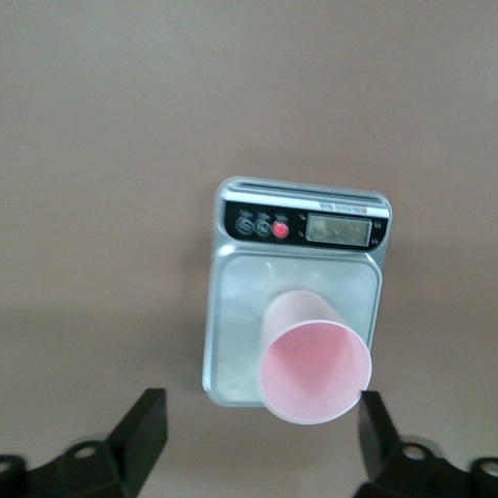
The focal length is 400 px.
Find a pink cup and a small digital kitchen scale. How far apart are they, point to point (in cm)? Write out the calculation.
Pink cup: pixel (307, 393), depth ≈ 31.7 cm
Small digital kitchen scale: pixel (286, 238), depth ≈ 33.9 cm
Gap in the image plane ≈ 12.5 cm
Depth gap = 33.9 - 31.7 = 2.2 cm
Straight-line distance = sqrt(gap in the image plane^2 + depth gap^2) = sqrt(12.5^2 + 2.2^2) = 12.7 cm
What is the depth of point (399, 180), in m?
0.363
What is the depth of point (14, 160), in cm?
31.5
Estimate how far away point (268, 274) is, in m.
0.344
